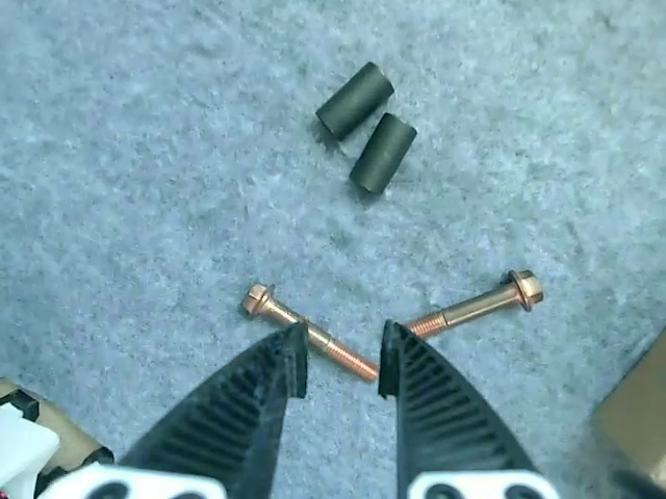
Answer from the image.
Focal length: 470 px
- What's the grasp width for the sleeve?
- about 17 mm
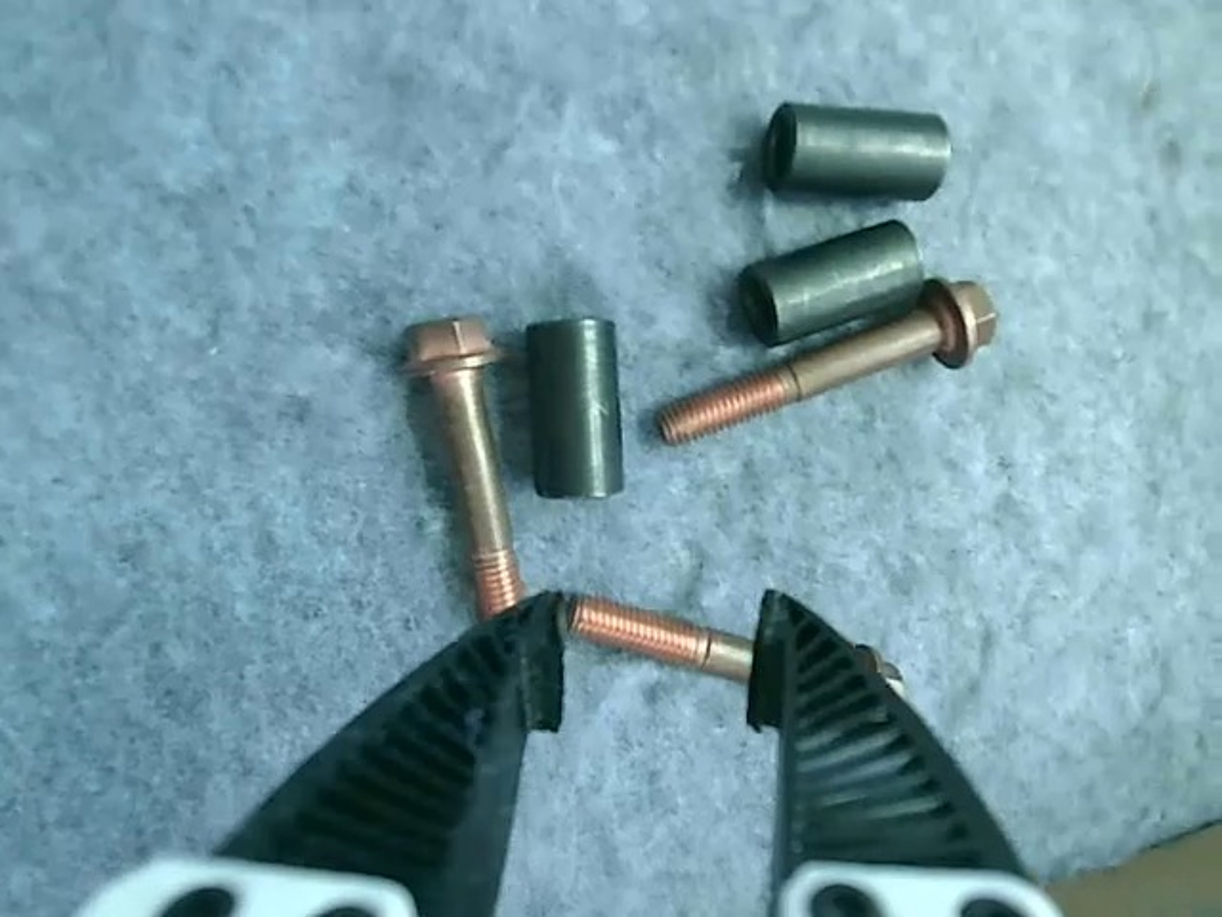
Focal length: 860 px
- What's the grasp width for the dark sleeve?
- about 17 mm
